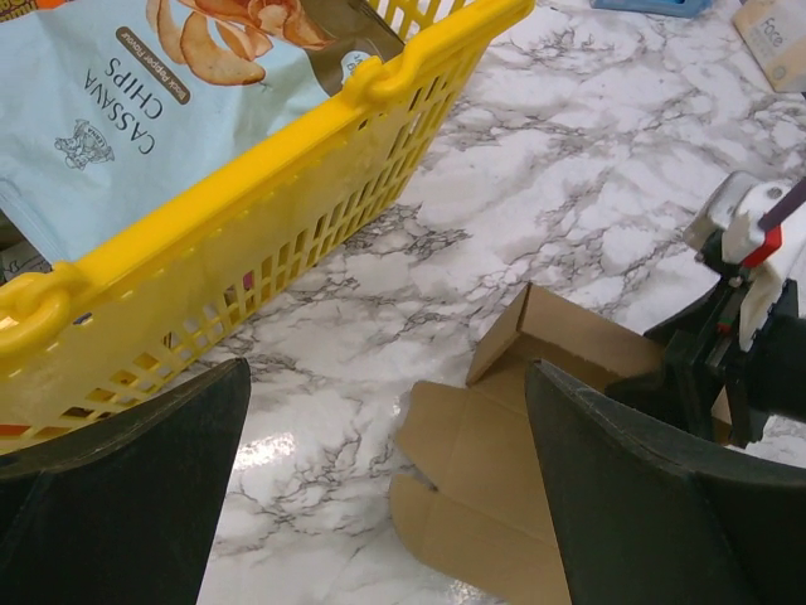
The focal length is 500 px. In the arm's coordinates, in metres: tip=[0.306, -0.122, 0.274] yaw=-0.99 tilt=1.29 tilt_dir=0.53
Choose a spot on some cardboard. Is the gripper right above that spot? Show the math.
Cardboard: at (480, 526)
Where the gripper would land: (332, 461)
Offset right in the picture ≈ 0.116 m
Offset up in the picture ≈ -0.046 m
Picture right, in the arm's axes = (cos(yaw), sin(yaw)) = (cos(-0.99), sin(-0.99)) = (0.549, -0.836)
Picture up, in the arm's axes = (-sin(yaw), cos(yaw)) = (0.836, 0.549)
Move = offset right * picture right + offset up * picture up = 0.116 * (0.549, -0.836) + (-0.046) * (0.836, 0.549) = (0.025, -0.122) m
Target = tip + move = (0.306, -0.122) + (0.025, -0.122) = (0.331, -0.244) m
Length of the move = sqrt(0.025^2 + (-0.122)^2) = 0.125 m
Lined up (within 0.02 m)? 0.125 >= 0.02, so no
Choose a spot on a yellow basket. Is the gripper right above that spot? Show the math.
Yellow basket: at (98, 330)
Where the gripper would land: (332, 461)
Offset right in the picture ≈ -0.115 m
Offset up in the picture ≈ 0.033 m
Picture right, in the arm's axes = (cos(yaw), sin(yaw)) = (cos(-0.99), sin(-0.99)) = (0.549, -0.836)
Picture up, in the arm's axes = (-sin(yaw), cos(yaw)) = (0.836, 0.549)
Move = offset right * picture right + offset up * picture up = -0.115 * (0.549, -0.836) + 0.033 * (0.836, 0.549) = (-0.036, 0.114) m
Target = tip + move = (0.306, -0.122) + (-0.036, 0.114) = (0.270, -0.008) m
Length of the move = sqrt((-0.036)^2 + 0.114^2) = 0.120 m
Lined up (within 0.02 m)? 0.120 >= 0.02, so no
